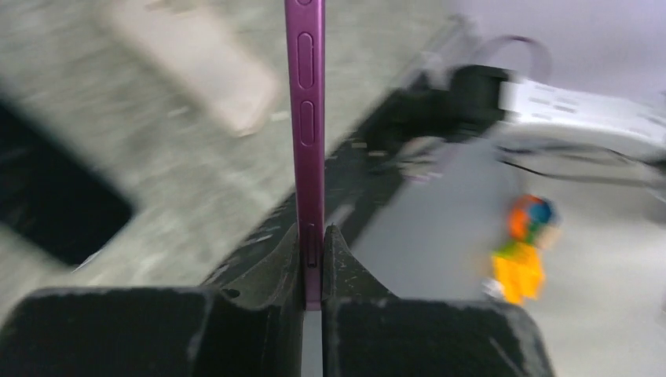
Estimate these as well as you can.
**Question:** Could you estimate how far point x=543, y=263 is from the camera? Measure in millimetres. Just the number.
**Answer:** 1207

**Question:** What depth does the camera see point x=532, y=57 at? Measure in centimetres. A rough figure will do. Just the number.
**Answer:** 61

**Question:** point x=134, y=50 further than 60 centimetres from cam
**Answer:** No

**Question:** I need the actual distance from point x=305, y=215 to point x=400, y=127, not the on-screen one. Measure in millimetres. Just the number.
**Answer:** 411

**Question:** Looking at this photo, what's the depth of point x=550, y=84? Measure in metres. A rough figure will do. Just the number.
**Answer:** 0.63

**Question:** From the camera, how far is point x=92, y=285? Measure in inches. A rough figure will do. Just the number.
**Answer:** 10

